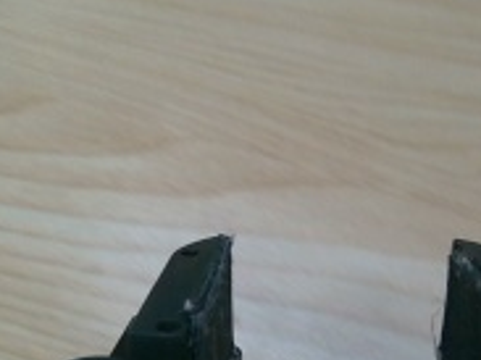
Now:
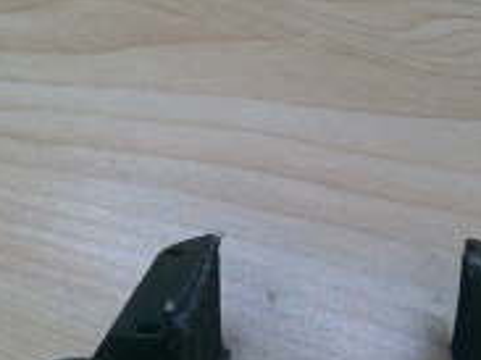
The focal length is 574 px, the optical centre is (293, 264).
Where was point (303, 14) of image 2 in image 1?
[386, 160]
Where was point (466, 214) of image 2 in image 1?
out of view
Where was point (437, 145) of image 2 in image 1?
out of view
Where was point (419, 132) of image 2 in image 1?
out of view
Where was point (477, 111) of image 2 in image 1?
out of view
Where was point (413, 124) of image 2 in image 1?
out of view
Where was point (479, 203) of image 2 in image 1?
out of view
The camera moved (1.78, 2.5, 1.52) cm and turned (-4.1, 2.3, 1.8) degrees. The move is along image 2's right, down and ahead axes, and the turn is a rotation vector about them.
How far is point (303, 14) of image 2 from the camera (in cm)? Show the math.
Same point in image 1: (386, 160)
Lens distortion: small
With the camera's turn undone = (386, 160) rotated by (4.1, -2.3, -1.8) degrees = (360, 115)
Disparity in y = 115 - 14 = 101 px
Pixels from centre = 115 - 264 = -149 px
Depth = (focal length * move down - pixels from centre * move ahead) / disparity = (574 * 2.5 - (-149) * 1.52) / 101 = (1435 - (-226.48)) / 101 = 1661.48 / 101 = 16.5 cm
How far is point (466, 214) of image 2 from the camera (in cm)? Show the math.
Same point in image 1: out of view, so can't triangulate
Depth by eye ~ 12.8 cm
